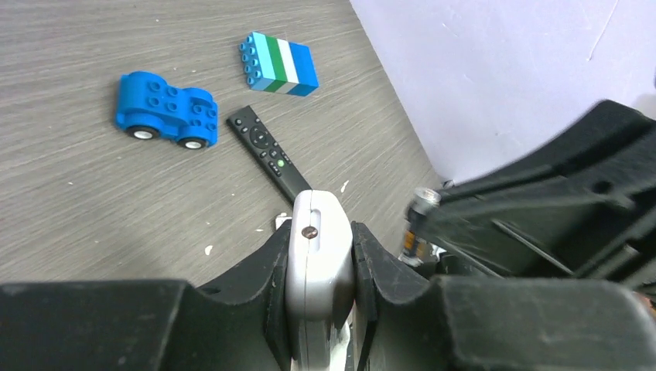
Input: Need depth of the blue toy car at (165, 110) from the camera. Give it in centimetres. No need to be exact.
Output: 31
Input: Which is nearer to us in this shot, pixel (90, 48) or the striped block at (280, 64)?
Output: pixel (90, 48)
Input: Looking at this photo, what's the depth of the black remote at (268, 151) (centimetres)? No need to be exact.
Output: 41
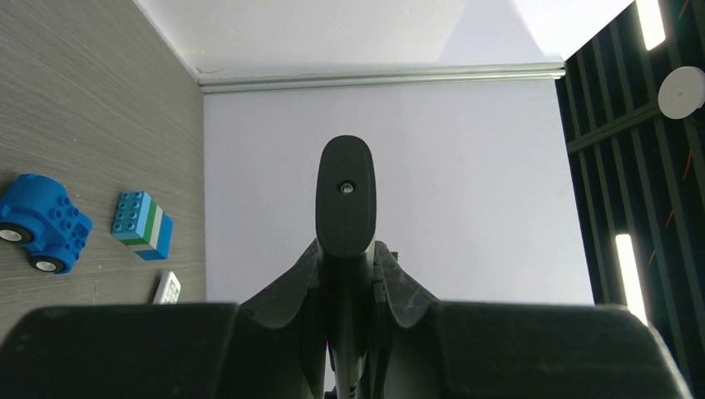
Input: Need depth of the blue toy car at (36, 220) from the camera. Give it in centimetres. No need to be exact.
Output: 31
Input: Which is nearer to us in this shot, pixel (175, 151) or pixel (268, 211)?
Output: pixel (175, 151)
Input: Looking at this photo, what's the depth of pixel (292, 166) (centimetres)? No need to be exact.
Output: 88
